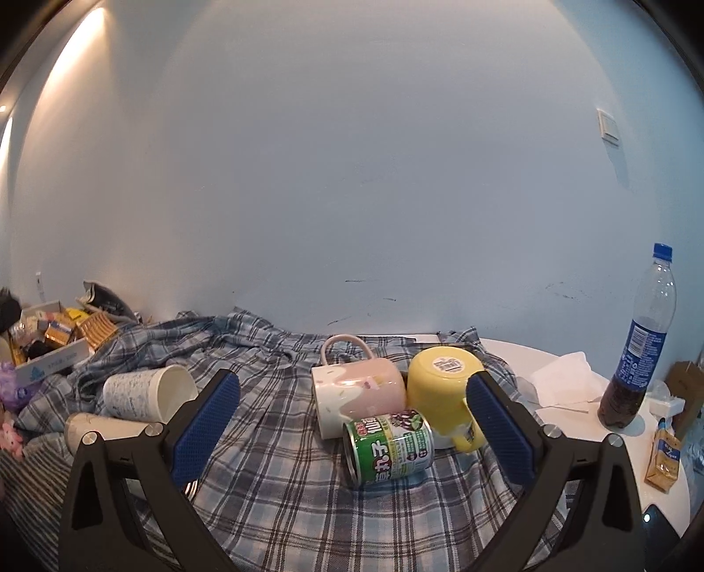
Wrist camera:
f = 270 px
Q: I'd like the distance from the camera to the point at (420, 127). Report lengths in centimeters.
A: Maybe 40.3 cm.
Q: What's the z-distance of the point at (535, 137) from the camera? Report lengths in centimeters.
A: 38.1 cm from the camera.
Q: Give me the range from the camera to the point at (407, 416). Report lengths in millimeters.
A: Roughly 214 mm.
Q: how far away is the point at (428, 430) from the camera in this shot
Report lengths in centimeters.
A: It's roughly 20.0 cm from the lens.
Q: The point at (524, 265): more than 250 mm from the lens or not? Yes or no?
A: yes
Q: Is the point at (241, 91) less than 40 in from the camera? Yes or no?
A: yes
